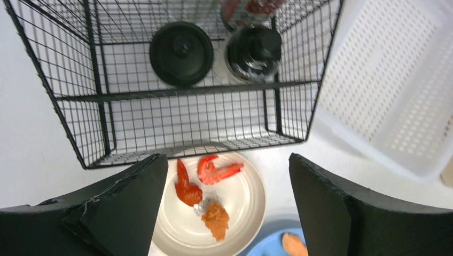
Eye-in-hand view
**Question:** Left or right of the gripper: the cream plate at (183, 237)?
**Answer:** left

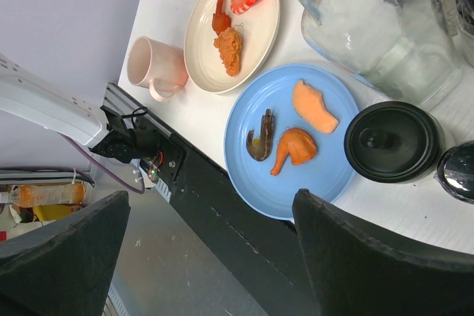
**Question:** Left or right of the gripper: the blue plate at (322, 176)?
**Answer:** right

